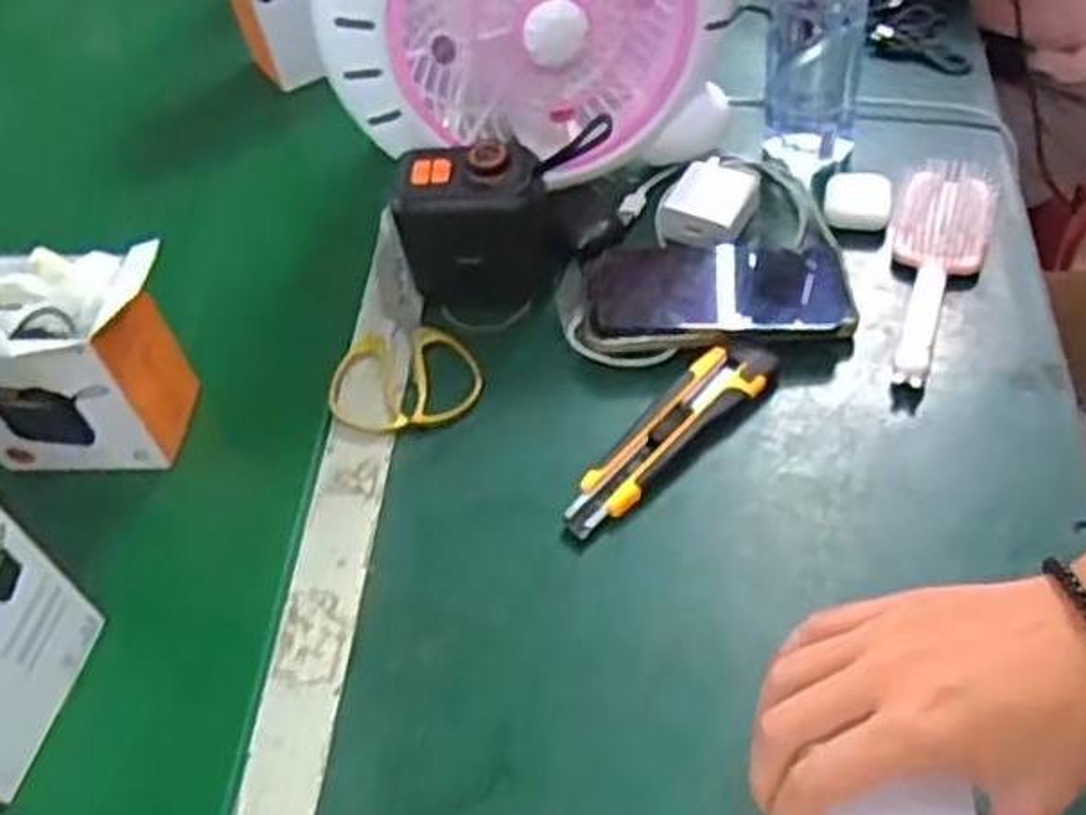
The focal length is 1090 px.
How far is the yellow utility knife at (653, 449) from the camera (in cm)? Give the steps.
Edges: (564, 528), (765, 349)
Actual size parallel to the image plane ≈ 15.1 cm
Apparent size = sqrt((765 - 564)^2 + (528 - 349)^2) = 269 px
Depth = focal length * actual size / apparent size = 1090 * 15.1 / 269 = 61.2 cm
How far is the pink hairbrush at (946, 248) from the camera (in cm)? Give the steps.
Edges: (959, 161), (899, 385)
Actual size parallel to the image plane ≈ 14.6 cm
Apparent size = sqrt((959 - 899)^2 + (385 - 161)^2) = 232 px
Depth = focal length * actual size / apparent size = 1090 * 14.6 / 232 = 68.6 cm
